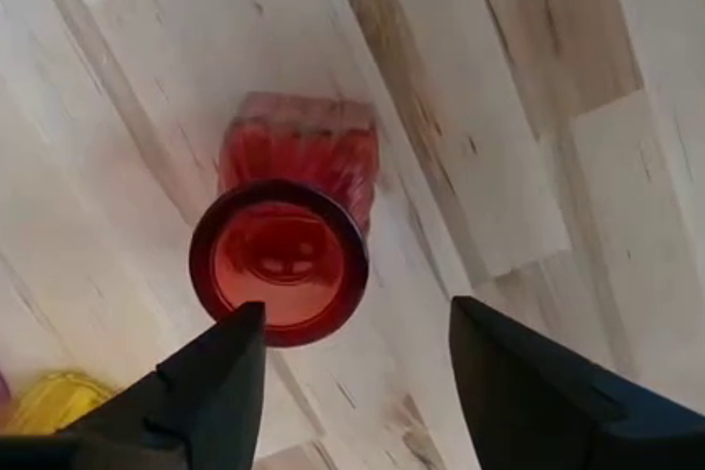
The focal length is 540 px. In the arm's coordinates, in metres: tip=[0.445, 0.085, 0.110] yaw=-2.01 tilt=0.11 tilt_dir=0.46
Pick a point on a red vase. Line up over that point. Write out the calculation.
Red vase: pixel (277, 254)
Where the gripper would land: (361, 310)
Gap right in the picture ≈ -0.019 m
Gap up in the picture ≈ 0.010 m
Picture right, in the arm's axes = (cos(yaw), sin(yaw)) = (cos(-2.01), sin(-2.01)) = (-0.425, -0.905)
Picture up, in the arm's axes = (-sin(yaw), cos(yaw)) = (0.905, -0.425)
Move = gap right × picture right + gap up × picture up = -0.019 × (-0.425, -0.905) + 0.010 × (0.905, -0.425) = (0.017, 0.013) m
Target = tip + move = (0.445, 0.085) + (0.017, 0.013) = (0.462, 0.098) m
Distance to move = √(0.017² + 0.013²) = 0.021 m
Already lined up (within 0.02 m)? 0.021 ≥ 0.02, so no
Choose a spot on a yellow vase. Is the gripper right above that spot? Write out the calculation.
Yellow vase: pixel (68, 394)
Where the gripper would land: (361, 310)
Gap right in the picture ≈ -0.127 m
Gap up in the picture ≈ -0.089 m
Picture right, in the arm's axes = (cos(yaw), sin(yaw)) = (cos(-2.01), sin(-2.01)) = (-0.425, -0.905)
Picture up, in the arm's axes = (-sin(yaw), cos(yaw)) = (0.905, -0.425)
Move = gap right × picture right + gap up × picture up = -0.127 × (-0.425, -0.905) + (-0.089) × (0.905, -0.425) = (-0.027, 0.153) m
Target = tip + move = (0.445, 0.085) + (-0.027, 0.153) = (0.418, 0.238) m
Distance to move = √((-0.027)² + 0.153²) = 0.155 m
Lined up (within 0.02 m)? 0.155 ≥ 0.02, so no
